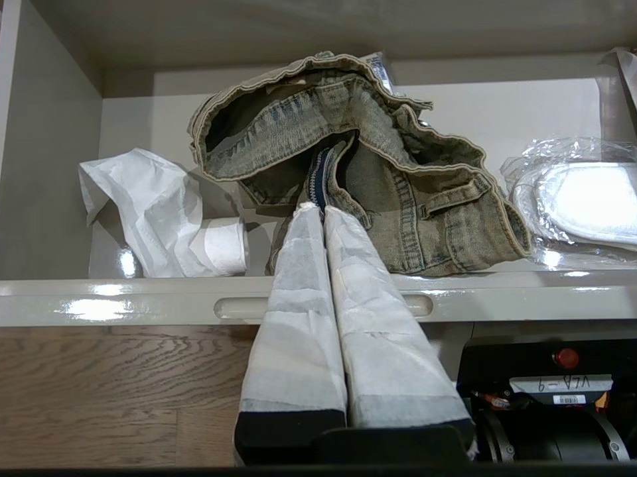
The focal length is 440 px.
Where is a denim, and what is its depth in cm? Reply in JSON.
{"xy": [312, 116], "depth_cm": 32.6}
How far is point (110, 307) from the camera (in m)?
0.309
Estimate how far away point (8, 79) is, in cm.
35.7
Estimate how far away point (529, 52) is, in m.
0.489
